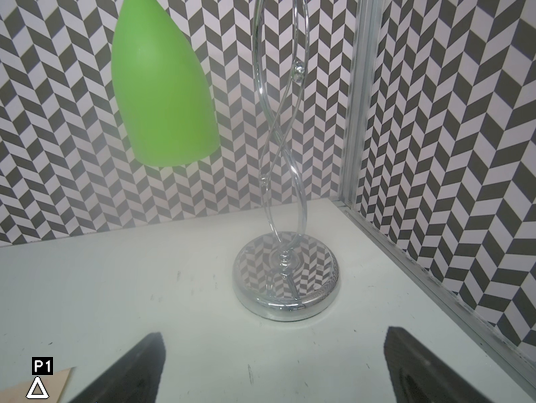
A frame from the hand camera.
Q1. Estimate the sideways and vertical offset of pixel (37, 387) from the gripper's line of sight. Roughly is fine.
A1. You'd go 0.20 metres left and 0.15 metres down.

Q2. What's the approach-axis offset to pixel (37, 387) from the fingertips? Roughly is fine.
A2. Roughly 0.05 metres ahead of the tips.

